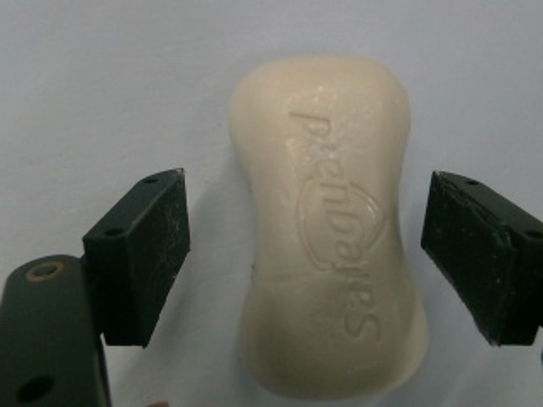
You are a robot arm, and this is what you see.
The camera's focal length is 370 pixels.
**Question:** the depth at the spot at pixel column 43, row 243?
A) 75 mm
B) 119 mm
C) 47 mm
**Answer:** B

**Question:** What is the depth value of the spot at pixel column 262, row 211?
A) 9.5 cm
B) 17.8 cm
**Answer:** A

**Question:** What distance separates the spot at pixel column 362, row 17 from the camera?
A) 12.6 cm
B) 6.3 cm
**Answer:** A

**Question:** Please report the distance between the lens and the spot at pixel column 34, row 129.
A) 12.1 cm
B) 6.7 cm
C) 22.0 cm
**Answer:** A

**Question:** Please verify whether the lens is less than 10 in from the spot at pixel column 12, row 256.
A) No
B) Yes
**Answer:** B

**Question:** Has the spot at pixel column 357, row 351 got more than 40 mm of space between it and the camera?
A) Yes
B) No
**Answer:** A

